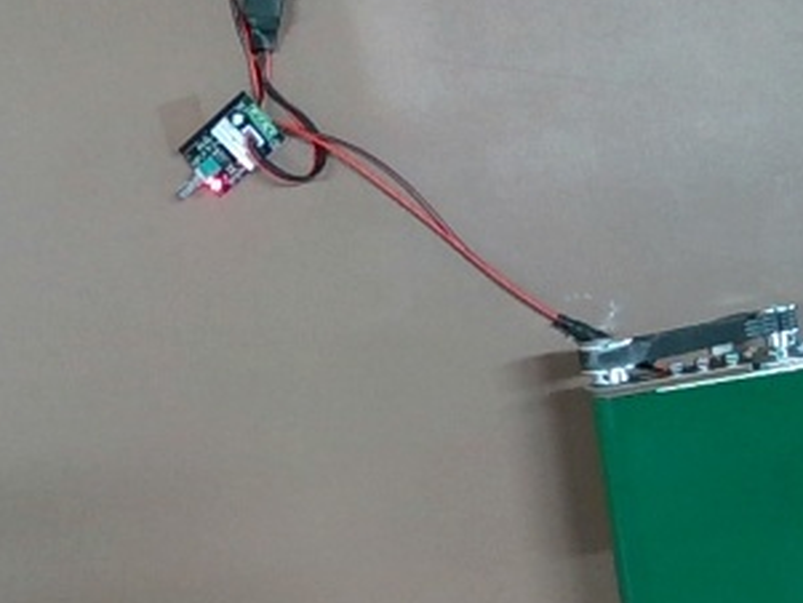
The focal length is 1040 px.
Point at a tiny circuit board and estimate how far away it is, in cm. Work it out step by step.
Pixel: (222, 153)
Edge pixels: (180, 190), (266, 115)
Span in the image = √((266 - 180)² + (190 - 115)²) = 114 px
Actual span ≈ 6.3 cm
Distance from the camera = focal length · actual span / span in the image = 1040 · 6.3 / 114 = 57.5 cm
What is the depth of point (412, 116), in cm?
57.1
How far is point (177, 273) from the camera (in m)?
0.577
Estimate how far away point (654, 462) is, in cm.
51.8
